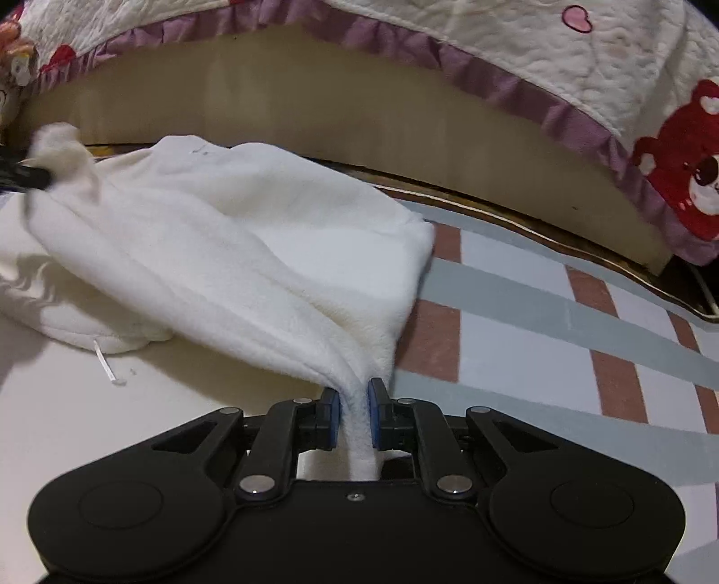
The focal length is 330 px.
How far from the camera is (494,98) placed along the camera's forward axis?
11.54 inches

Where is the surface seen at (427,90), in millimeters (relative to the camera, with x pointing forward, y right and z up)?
(321, 82, 256)

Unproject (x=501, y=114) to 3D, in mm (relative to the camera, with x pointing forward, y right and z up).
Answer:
(315, 169, 229)

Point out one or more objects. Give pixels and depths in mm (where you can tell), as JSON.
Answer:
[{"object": "short white plastic tag", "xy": [105, 366], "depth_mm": 168}, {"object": "bed", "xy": [539, 323], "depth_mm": 269}, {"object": "beige headboard", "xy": [314, 103], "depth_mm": 366}, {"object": "white fleece garment", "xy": [233, 251]}, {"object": "quilted white cover", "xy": [584, 67], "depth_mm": 218}]

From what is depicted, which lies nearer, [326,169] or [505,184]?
[326,169]

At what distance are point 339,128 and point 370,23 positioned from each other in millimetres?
151

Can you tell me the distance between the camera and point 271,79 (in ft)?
1.148

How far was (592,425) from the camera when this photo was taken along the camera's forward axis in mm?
203

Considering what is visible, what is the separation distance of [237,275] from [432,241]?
0.197 metres

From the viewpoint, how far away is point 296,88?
35.5cm

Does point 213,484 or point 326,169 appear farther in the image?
point 326,169

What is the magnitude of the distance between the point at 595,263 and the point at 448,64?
30.5 centimetres

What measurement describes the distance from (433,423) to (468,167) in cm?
38.3

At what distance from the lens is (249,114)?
1.290 ft

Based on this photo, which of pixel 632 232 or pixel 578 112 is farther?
pixel 632 232

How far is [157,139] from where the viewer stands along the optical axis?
44.4 cm

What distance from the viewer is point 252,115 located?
393 millimetres

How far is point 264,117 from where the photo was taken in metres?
0.393
